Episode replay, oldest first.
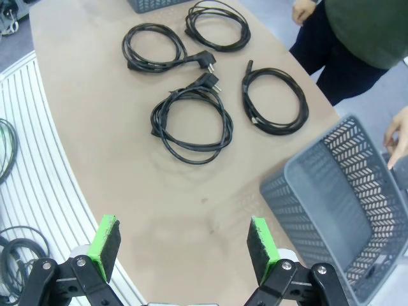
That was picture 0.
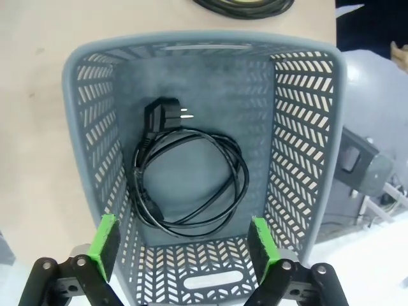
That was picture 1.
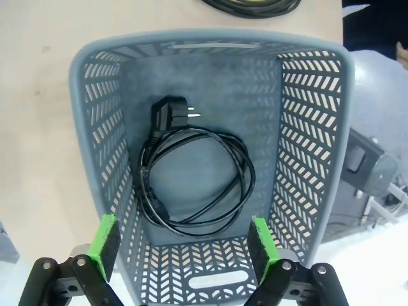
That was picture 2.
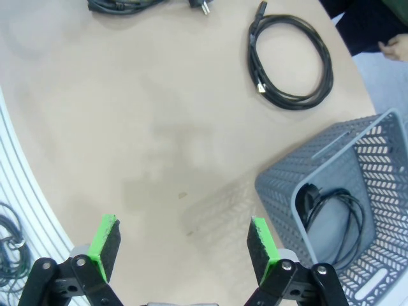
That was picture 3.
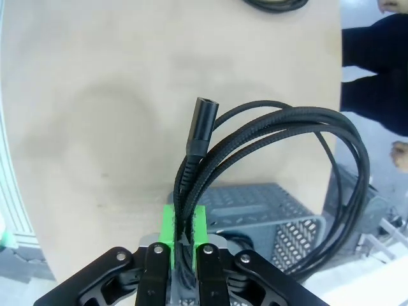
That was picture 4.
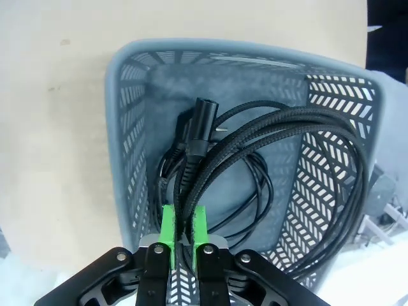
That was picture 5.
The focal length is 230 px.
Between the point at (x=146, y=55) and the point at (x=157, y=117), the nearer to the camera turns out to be the point at (x=146, y=55).
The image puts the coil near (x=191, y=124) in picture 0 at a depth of 45.4 cm.
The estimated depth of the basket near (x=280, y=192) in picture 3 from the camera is 24.8 cm.
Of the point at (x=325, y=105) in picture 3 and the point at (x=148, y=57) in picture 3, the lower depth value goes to the point at (x=148, y=57) in picture 3.
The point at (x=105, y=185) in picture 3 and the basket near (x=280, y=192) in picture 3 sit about 23.2 cm from each other.
